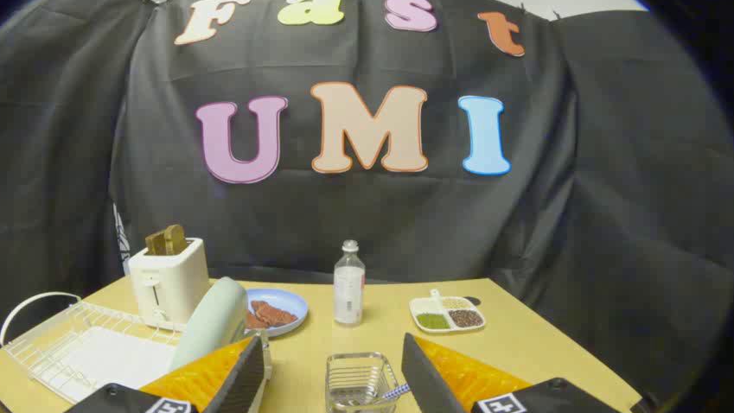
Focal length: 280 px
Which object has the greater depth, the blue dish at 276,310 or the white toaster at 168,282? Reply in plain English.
Of the blue dish at 276,310 and the white toaster at 168,282, the one sitting further away is the blue dish.

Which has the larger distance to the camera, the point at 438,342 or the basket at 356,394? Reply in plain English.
Comparing the basket at 356,394 and the point at 438,342, the more distant object is the point at 438,342.

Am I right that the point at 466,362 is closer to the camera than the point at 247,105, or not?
yes

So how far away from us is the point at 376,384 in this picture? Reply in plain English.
The point at 376,384 appears at a camera distance of 30.0 cm.

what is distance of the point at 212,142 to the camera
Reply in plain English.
From where the picture was taken, the point at 212,142 is about 78.1 cm away.

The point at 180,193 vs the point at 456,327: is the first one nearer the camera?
no

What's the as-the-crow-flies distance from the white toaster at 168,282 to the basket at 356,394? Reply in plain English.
As the crow flies, the white toaster at 168,282 to the basket at 356,394 is 38.9 cm.

